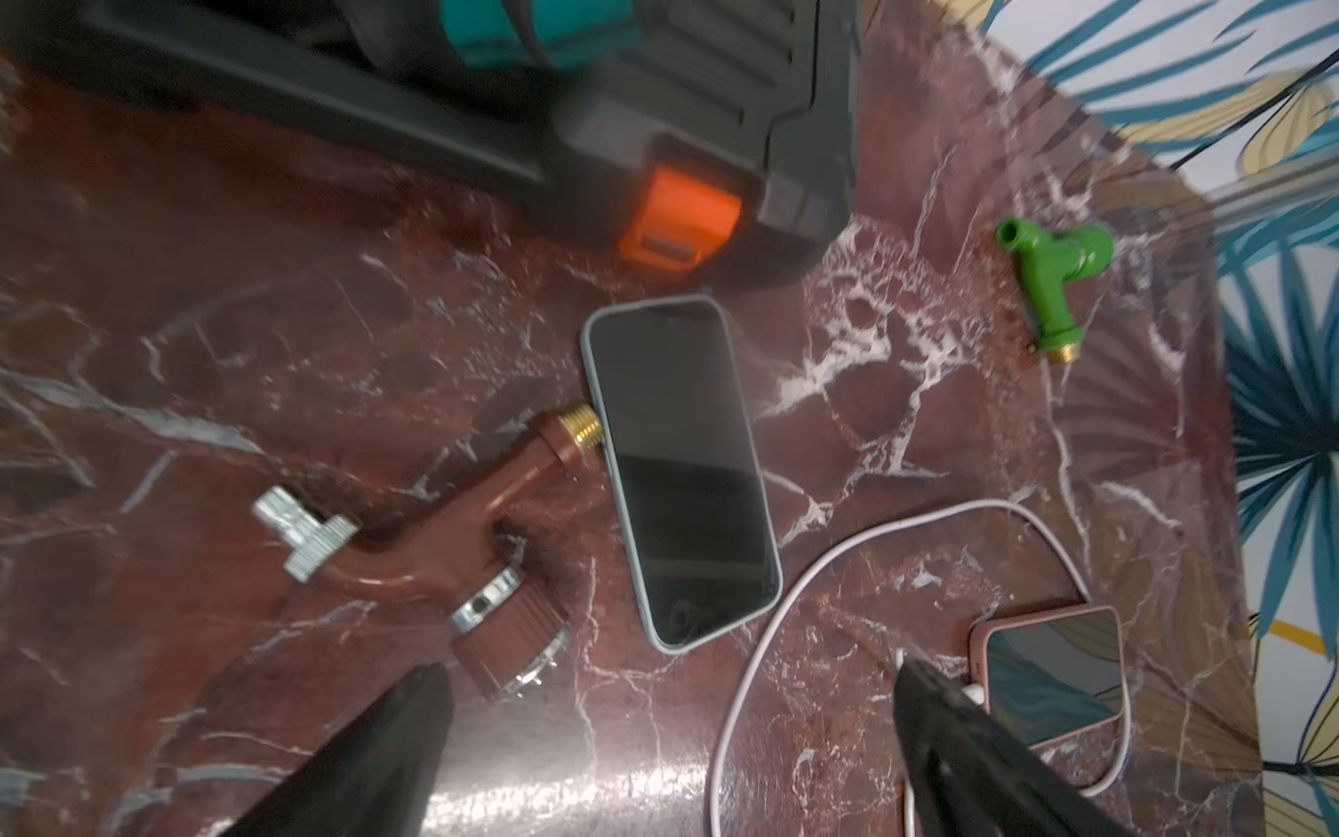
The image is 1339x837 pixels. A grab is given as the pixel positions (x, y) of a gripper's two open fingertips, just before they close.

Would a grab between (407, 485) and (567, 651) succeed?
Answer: Yes

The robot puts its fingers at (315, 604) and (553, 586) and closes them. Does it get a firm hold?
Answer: No

